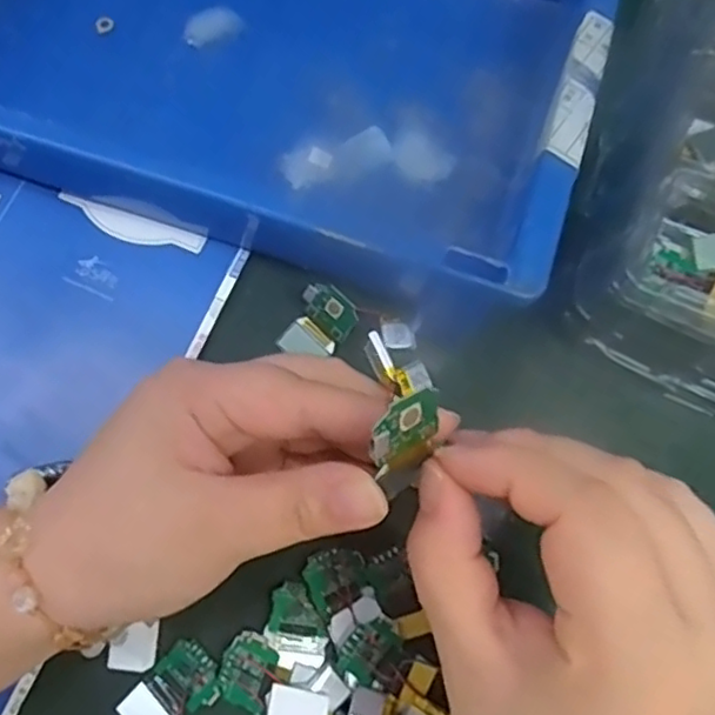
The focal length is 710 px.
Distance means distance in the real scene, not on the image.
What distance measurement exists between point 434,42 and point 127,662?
0.32 m

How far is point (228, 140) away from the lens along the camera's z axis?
12.63 inches

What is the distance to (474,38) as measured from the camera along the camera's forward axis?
36.1 cm

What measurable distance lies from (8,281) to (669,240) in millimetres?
282

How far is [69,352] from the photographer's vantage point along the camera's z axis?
0.30 metres

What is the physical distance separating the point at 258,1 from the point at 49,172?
138 mm

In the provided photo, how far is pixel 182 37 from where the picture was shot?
0.34 meters

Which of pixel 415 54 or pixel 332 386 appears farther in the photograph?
pixel 415 54

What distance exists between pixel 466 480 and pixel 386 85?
0.716ft

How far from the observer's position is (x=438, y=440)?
20.9 cm

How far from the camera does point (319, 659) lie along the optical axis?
0.915ft

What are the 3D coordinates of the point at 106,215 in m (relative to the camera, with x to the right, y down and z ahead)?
(-0.119, -0.067, 0.324)

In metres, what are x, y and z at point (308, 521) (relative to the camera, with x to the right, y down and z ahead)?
(-0.014, 0.046, 0.205)

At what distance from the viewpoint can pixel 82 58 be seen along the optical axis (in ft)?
1.08

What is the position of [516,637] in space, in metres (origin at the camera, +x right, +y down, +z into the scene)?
(0.041, 0.073, 0.198)

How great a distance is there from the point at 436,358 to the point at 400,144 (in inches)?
3.89

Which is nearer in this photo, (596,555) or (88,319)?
(596,555)

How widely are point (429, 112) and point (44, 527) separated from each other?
9.77 inches

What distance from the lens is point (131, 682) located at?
275 millimetres

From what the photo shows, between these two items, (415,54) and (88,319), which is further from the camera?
(415,54)

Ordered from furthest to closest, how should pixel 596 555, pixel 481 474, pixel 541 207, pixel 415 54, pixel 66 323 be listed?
pixel 415 54
pixel 66 323
pixel 541 207
pixel 481 474
pixel 596 555

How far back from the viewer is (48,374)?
30.2 cm

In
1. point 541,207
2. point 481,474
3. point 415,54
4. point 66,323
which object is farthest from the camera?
point 415,54
